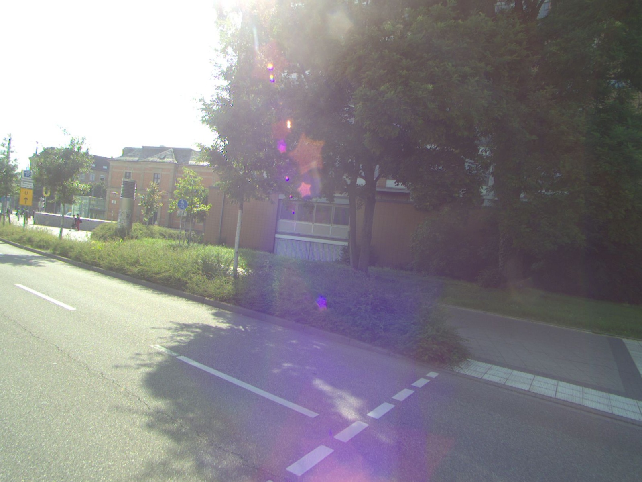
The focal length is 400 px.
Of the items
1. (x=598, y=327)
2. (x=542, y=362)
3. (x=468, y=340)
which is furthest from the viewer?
(x=598, y=327)

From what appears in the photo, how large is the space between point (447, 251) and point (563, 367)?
1764 centimetres

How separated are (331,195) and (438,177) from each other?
8.10 metres

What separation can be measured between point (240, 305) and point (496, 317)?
23.7 feet

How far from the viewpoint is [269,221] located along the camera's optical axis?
3062 centimetres

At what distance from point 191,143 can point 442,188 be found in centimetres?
730

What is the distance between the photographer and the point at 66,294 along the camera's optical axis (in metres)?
8.03

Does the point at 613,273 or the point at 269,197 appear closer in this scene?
the point at 269,197

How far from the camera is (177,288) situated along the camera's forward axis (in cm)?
1013

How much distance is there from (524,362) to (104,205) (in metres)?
60.0

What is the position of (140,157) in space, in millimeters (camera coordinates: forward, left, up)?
(63529, 29644, 13186)

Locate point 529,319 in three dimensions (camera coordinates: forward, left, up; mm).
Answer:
(11440, -5831, -2111)

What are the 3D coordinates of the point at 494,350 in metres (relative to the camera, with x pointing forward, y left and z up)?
(7.59, -3.23, -1.98)

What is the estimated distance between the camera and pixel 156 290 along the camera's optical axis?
10246mm

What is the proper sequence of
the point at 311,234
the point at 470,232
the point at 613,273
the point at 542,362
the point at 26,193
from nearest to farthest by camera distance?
the point at 542,362, the point at 613,273, the point at 26,193, the point at 470,232, the point at 311,234

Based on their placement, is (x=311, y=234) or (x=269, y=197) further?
(x=311, y=234)

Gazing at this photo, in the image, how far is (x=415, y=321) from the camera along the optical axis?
6625 mm

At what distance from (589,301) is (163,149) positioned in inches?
2455

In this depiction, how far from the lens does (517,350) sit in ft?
25.9

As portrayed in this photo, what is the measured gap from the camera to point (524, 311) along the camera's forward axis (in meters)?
12.0

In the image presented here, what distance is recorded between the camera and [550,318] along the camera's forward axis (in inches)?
455

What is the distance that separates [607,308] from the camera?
617 inches

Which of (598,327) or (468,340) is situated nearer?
(468,340)
